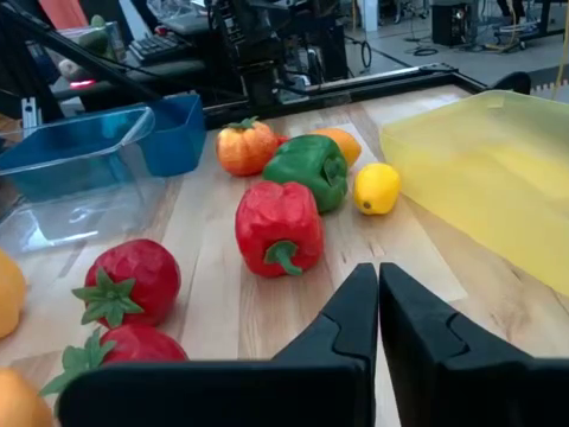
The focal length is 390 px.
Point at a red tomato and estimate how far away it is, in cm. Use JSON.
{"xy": [139, 260], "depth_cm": 28.3}
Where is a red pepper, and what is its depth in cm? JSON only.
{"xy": [279, 221], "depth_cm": 29.8}
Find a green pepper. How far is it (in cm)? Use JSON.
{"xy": [307, 161], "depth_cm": 37.7}
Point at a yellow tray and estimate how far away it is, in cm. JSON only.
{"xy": [484, 154], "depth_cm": 47.8}
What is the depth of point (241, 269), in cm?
35.5
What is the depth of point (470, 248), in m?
0.336
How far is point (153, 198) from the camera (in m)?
0.481
